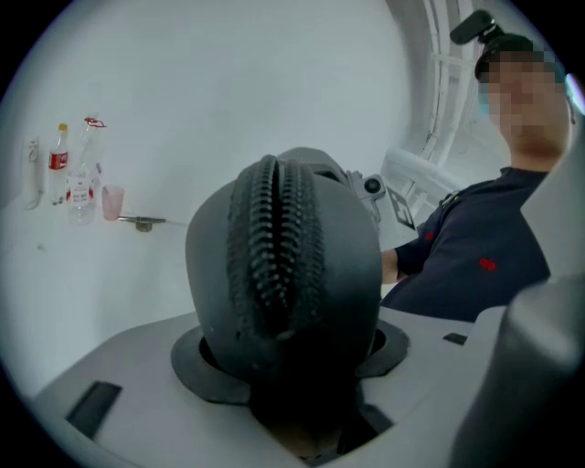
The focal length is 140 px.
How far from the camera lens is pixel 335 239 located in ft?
0.20

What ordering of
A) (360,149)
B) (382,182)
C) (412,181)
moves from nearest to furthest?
(382,182)
(360,149)
(412,181)

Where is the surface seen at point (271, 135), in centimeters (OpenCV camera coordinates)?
(-9.2, -39.7, 48.7)

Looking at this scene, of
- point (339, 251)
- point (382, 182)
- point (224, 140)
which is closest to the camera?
point (339, 251)

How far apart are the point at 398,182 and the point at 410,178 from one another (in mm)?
235

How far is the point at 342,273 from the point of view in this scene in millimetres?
57

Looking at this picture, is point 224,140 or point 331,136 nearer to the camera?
point 224,140

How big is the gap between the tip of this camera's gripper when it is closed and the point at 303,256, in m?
0.07

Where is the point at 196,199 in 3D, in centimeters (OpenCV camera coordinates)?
(-37.8, -13.2, 46.6)

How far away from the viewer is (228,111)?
34.3 cm

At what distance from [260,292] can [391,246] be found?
0.15 meters

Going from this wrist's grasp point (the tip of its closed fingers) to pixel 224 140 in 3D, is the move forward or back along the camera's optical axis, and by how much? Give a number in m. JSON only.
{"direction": "forward", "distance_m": 0.290}

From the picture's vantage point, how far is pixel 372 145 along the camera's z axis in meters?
0.94

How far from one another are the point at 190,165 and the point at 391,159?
178.2cm

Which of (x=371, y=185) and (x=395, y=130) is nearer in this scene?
(x=371, y=185)

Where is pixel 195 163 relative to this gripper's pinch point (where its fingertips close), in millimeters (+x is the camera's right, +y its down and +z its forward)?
(-348, -296, 275)

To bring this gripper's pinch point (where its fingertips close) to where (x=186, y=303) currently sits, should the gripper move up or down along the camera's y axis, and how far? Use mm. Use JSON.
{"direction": "down", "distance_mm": 379}

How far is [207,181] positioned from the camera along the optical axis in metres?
0.45

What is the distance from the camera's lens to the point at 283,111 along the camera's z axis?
44.6 cm

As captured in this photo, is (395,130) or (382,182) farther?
(395,130)

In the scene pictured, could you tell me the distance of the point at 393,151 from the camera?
3.770 feet

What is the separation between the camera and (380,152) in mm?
1088

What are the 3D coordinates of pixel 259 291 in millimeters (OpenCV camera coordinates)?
(-14, 23, 52)

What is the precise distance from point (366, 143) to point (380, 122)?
0.25 meters

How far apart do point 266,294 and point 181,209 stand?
59.2 centimetres

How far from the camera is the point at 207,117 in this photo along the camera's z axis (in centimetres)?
31.7

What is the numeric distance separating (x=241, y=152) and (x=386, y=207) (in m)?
0.53
